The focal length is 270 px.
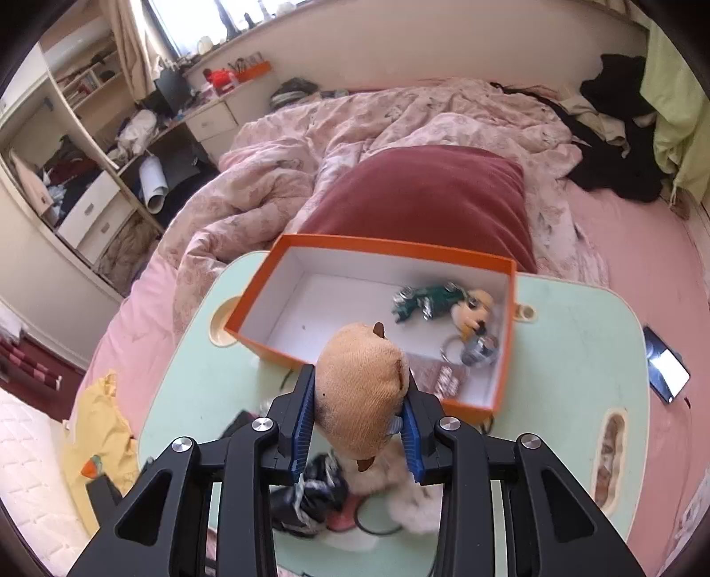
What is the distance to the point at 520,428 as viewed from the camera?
0.615 ft

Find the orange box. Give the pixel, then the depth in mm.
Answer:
[266,302], 282 mm

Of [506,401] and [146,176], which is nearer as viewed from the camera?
[506,401]

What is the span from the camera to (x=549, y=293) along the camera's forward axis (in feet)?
0.797

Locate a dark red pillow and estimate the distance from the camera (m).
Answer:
(425, 195), 0.299 m

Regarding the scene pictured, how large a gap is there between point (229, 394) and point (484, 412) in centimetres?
24.8

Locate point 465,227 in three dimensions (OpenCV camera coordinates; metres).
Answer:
(0.130, -0.088, 0.287)

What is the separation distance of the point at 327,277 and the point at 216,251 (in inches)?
12.90

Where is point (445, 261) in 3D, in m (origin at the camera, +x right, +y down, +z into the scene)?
(0.084, -0.038, 0.236)

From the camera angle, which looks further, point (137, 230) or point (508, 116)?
point (137, 230)

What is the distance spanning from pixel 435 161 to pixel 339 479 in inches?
15.07

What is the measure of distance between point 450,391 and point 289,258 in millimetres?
213

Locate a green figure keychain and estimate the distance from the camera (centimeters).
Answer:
(425, 299), 24.8 centimeters

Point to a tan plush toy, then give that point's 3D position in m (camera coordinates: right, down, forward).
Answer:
(362, 391), at (0.004, 0.031, 0.094)

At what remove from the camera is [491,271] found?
221 millimetres

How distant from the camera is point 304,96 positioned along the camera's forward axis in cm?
98.7

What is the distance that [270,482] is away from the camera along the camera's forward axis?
0.063 metres

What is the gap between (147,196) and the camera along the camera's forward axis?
109.5cm

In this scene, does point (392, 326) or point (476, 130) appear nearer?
point (392, 326)

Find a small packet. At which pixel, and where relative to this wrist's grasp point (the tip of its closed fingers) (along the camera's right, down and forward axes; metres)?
(446,379), offset (0.077, 0.026, 0.083)

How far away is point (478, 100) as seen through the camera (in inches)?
24.33

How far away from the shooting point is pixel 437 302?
0.799 feet

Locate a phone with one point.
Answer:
(666, 363)
